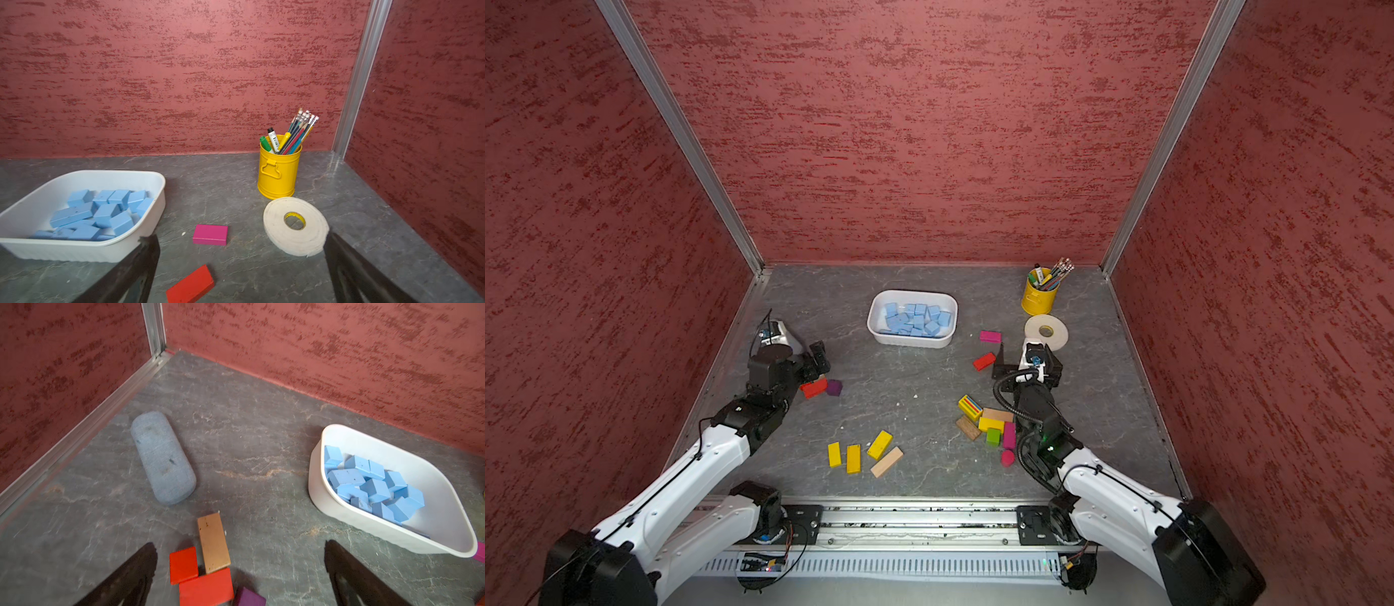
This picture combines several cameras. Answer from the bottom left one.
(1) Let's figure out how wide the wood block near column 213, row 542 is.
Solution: roughly 3.0 centimetres
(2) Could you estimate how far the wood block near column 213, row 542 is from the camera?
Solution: roughly 20.8 centimetres
